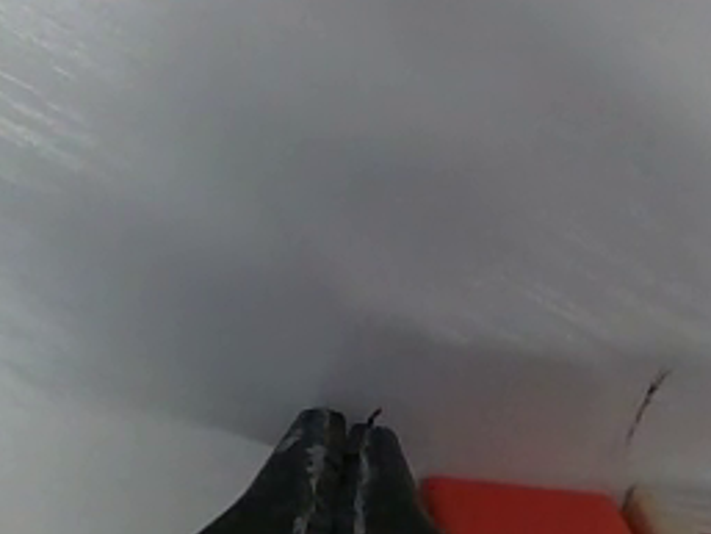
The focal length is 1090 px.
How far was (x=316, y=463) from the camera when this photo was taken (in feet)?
0.402

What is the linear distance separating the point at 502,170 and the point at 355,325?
0.028 m

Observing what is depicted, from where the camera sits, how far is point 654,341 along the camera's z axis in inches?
5.85

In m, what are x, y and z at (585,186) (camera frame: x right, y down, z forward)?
(0.030, -0.010, 0.140)

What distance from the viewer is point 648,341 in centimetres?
14.9

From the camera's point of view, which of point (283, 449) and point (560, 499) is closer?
point (283, 449)

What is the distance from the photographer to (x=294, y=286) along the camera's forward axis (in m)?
0.141

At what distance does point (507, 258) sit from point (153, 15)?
0.054m

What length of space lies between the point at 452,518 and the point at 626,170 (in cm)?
5.1

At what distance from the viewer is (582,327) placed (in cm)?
14.7

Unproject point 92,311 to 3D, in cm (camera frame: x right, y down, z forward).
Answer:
(-3.3, 0.6, 14.0)

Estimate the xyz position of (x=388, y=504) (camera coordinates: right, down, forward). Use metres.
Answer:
(0.003, 0.024, 0.108)

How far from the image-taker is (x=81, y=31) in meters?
0.128

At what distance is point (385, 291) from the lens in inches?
5.62

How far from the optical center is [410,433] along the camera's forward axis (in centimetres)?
15.0

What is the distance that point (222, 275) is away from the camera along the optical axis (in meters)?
0.140

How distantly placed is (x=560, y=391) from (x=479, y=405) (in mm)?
11
